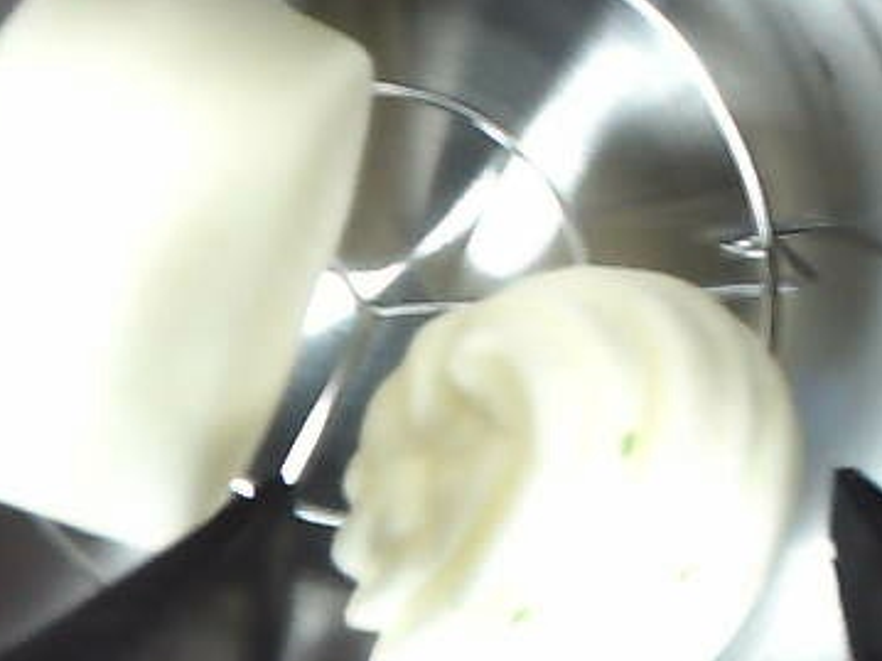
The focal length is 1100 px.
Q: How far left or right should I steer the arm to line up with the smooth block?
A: 4.2 centimetres to the left
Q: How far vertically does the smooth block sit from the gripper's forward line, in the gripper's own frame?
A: 3.4 centimetres up
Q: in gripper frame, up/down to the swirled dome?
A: 0.6 centimetres up
